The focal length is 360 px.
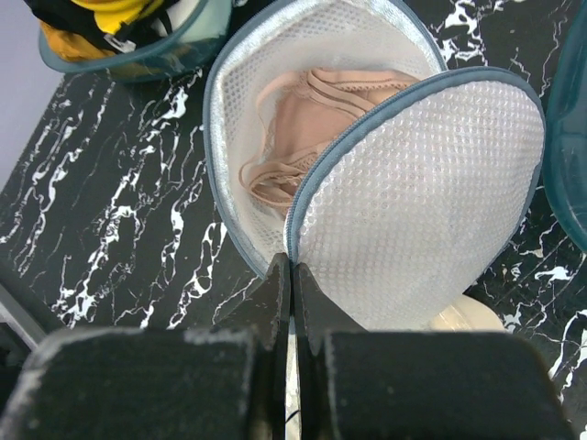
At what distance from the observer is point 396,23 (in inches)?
7.63

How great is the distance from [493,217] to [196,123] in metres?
0.330

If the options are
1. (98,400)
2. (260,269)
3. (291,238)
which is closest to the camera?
(98,400)

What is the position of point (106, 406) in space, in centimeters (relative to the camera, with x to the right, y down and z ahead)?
(-1.6, 1.5, 2.9)

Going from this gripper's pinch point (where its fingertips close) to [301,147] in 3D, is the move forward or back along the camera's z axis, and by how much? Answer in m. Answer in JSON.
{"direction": "forward", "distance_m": 0.097}

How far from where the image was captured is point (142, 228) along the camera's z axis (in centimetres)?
40.3

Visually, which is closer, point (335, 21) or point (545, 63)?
point (335, 21)

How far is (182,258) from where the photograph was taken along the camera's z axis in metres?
0.374

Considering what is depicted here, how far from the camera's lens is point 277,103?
23.2 centimetres

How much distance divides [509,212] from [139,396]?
0.635ft

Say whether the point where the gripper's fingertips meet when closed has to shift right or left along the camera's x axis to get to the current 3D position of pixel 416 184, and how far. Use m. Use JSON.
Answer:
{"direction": "right", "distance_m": 0.049}

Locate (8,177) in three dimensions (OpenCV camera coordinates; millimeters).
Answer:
(-424, -68, 522)

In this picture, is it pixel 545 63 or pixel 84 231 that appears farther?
pixel 84 231

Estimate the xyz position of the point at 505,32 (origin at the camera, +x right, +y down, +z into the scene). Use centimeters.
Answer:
(17.5, -16.1, 29.8)

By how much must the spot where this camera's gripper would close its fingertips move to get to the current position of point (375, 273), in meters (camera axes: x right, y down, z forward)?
(0.036, 0.002, 0.006)

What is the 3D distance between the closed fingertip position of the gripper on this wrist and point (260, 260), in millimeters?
50

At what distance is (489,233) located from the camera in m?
0.180

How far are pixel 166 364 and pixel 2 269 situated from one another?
1.975ft

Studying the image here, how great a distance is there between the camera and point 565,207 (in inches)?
7.35

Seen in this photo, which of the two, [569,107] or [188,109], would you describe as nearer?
[569,107]

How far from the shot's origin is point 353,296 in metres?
0.158

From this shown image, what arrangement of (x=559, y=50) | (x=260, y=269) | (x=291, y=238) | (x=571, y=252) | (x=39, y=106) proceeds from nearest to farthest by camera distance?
(x=291, y=238)
(x=260, y=269)
(x=571, y=252)
(x=559, y=50)
(x=39, y=106)

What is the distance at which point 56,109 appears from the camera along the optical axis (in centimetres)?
51.1

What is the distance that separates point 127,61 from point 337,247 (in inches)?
12.89

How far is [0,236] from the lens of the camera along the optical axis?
50.0cm

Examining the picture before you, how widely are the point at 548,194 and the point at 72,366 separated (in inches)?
9.23

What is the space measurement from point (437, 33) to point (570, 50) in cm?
13.3
